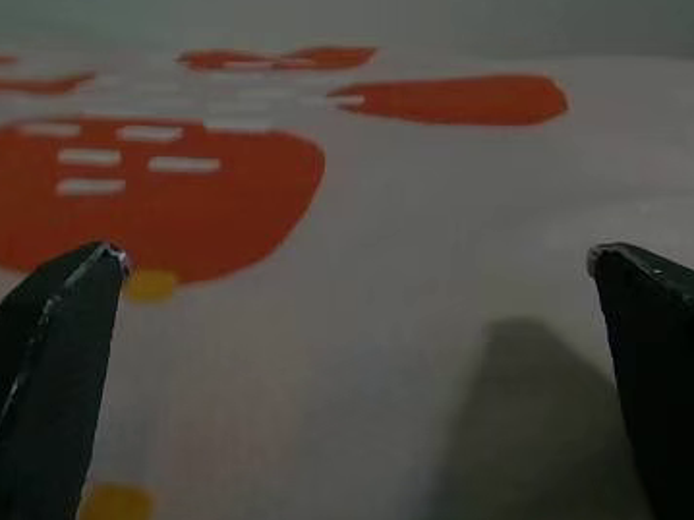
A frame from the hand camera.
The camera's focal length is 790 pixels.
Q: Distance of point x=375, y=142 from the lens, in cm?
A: Roughly 18.1cm from the viewpoint.
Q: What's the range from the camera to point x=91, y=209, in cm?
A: That's 15.5cm.
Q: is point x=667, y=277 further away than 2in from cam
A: yes
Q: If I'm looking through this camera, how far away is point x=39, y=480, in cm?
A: Its depth is about 7.7cm.
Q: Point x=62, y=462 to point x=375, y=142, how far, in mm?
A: approx 116mm
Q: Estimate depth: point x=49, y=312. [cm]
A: 8.2cm or so.
